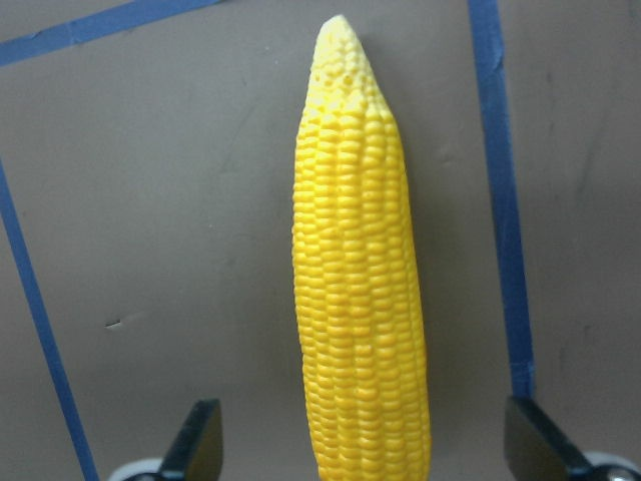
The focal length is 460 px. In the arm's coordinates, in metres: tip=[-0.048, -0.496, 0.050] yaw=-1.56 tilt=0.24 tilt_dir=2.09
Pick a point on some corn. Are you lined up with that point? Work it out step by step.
Corn: pixel (359, 316)
Where the gripper would land: (360, 403)
Error right in the picture ≈ -0.001 m
Error up in the picture ≈ 0.032 m
Picture right, in the arm's axes = (cos(yaw), sin(yaw)) = (cos(-1.56), sin(-1.56)) = (0.011, -1.000)
Picture up, in the arm's axes = (-sin(yaw), cos(yaw)) = (1.000, 0.011)
Move = error right * picture right + error up * picture up = -0.001 * (0.011, -1.000) + 0.032 * (1.000, 0.011) = (0.032, 0.001) m
New position = tip + move = (-0.048, -0.496) + (0.032, 0.001) = (-0.016, -0.495) m
Distance to move = sqrt(0.032^2 + 0.001^2) = 0.032 m
Lined up (within 0.02 m)? 0.032 >= 0.02, so no
